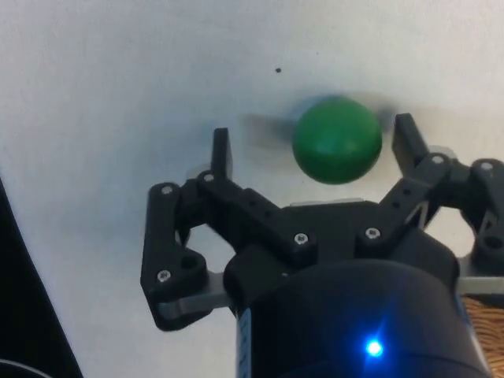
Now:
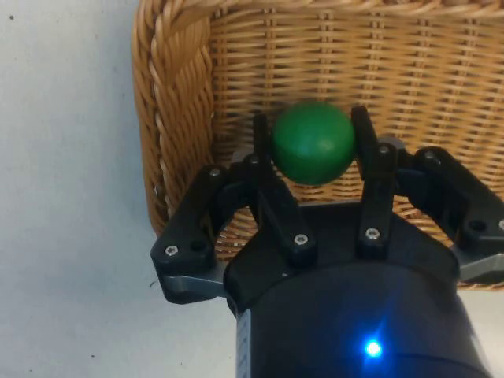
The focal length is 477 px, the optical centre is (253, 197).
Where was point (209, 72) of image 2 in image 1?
hidden
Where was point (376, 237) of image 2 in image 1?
moved
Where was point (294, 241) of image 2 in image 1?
moved
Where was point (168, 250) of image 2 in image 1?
moved
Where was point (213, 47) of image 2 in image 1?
hidden
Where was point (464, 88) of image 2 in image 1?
out of view
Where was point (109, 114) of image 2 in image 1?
hidden
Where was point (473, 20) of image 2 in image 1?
out of view
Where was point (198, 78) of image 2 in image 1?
hidden
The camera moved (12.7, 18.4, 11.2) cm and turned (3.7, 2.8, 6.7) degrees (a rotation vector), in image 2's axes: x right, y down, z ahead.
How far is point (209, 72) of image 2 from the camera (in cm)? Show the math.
In image 1: hidden, so can't triangulate
Depth ≈ 25.4 cm
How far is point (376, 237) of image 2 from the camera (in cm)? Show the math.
In image 1: it moved, so can't triangulate
Depth ≈ 13.1 cm
